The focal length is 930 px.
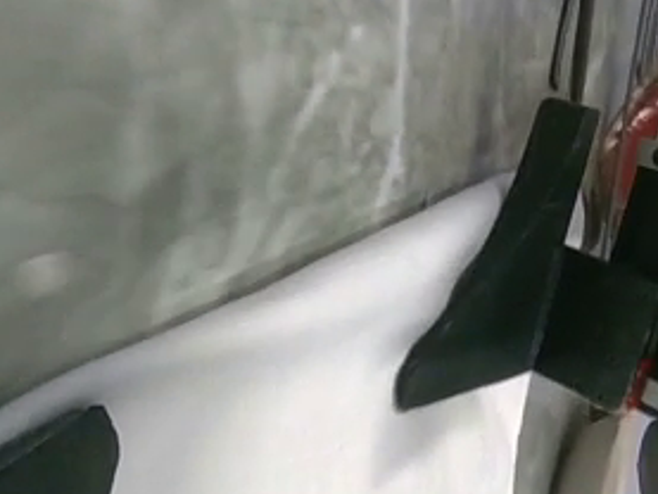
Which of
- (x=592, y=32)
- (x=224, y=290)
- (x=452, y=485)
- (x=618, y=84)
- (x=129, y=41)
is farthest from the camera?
(x=618, y=84)

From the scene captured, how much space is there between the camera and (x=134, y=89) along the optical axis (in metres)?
0.16

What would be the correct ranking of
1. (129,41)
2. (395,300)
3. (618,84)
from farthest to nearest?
(618,84) → (395,300) → (129,41)

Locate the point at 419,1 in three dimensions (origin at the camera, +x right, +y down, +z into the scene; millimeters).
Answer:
(27, -71, 275)

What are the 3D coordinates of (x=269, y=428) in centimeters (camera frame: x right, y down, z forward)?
(-1.3, 4.2, 21.3)

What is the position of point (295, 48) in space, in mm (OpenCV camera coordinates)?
(-7, -43, 209)

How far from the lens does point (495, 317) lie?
31.2cm

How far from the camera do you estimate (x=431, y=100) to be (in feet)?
0.96

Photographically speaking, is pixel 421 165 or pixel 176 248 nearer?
pixel 176 248

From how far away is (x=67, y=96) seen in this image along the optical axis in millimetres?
145

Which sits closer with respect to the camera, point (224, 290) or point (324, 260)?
point (224, 290)

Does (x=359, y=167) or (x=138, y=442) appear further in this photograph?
(x=359, y=167)

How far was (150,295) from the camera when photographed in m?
0.17

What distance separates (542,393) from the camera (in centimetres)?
52.6

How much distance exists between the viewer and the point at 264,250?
0.675 feet

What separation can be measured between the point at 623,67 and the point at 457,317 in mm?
408

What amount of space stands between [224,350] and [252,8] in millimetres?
69

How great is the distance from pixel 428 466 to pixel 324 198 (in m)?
0.14

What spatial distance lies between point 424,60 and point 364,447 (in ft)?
0.38

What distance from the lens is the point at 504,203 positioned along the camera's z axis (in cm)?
32.5

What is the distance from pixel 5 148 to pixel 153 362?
5.2cm

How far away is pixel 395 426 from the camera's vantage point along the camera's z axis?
0.29 meters

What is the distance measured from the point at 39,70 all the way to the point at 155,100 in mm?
28
